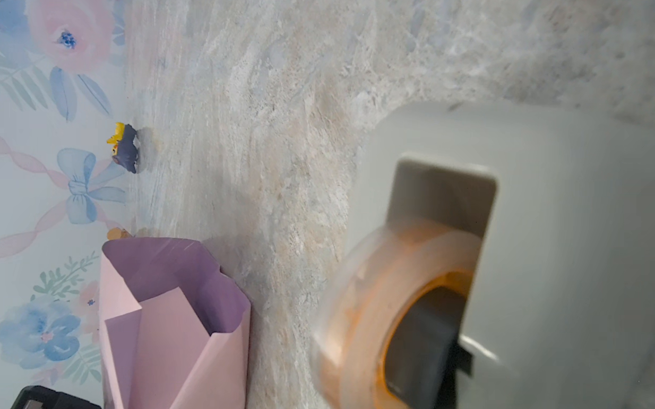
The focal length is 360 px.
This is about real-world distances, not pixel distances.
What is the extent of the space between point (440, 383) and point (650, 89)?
0.08 m

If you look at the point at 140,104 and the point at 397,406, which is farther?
the point at 140,104

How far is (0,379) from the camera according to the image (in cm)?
73.0

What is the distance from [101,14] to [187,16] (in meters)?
0.47

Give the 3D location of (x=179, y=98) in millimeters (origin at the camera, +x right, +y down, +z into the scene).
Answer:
(-157, -103, 407)

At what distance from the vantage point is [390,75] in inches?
5.92

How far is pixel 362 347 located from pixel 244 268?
0.21 m

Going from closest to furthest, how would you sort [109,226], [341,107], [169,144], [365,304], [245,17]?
[365,304], [341,107], [245,17], [169,144], [109,226]

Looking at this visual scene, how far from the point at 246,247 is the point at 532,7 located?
0.21 m

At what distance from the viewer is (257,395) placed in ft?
0.79

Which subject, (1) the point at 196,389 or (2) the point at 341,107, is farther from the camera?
(1) the point at 196,389

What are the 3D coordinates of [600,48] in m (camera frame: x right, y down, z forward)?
(0.068, -0.036, 0.089)

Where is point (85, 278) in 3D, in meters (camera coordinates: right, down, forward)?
(-0.515, 0.152, 0.784)

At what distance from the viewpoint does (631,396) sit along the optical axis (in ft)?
0.25

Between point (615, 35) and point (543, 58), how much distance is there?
0.02 m

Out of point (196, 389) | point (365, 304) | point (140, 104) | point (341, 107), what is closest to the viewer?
point (365, 304)

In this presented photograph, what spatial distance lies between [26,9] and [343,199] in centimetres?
78.0

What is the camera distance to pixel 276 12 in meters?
0.23

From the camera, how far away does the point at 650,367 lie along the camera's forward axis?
75 millimetres

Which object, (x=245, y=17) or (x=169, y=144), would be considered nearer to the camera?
(x=245, y=17)

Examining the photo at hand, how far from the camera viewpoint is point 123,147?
59.7 centimetres

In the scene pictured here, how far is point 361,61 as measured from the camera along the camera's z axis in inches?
6.51

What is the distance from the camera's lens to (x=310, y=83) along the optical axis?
19.8cm
